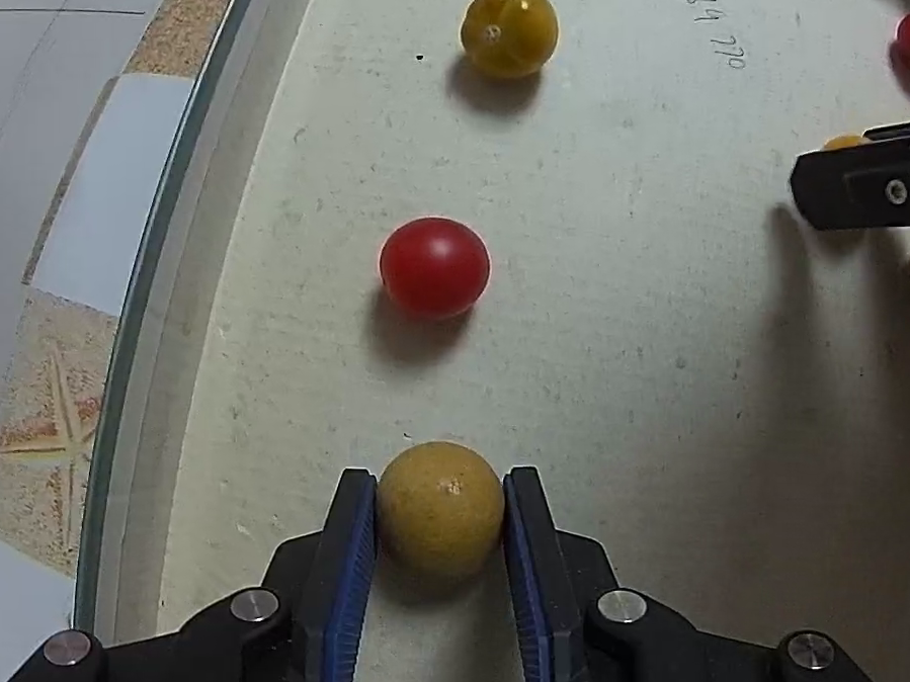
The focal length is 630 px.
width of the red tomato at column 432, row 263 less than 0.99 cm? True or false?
false

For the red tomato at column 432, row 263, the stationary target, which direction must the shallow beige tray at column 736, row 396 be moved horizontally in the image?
left

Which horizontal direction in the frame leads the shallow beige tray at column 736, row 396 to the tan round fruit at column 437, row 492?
left

